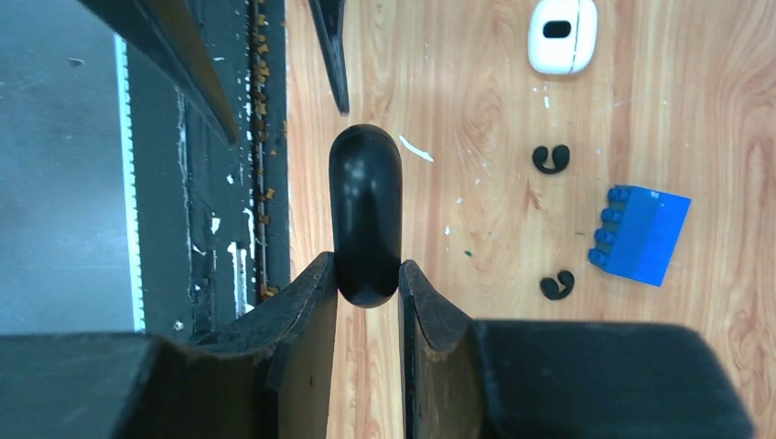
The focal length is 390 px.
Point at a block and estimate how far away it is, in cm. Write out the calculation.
Pixel: (645, 214)
Edges: (624, 276), (652, 190)
Size in pixels = sqrt((652 - 624)**2 + (276 - 190)**2) = 90 px
True size ~ 6.2 cm
Depth = focal length * true size / size in pixels = 390 * 6.2 / 90 = 26.9 cm
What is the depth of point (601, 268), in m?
0.281
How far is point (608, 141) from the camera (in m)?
0.296
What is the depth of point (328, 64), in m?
0.158
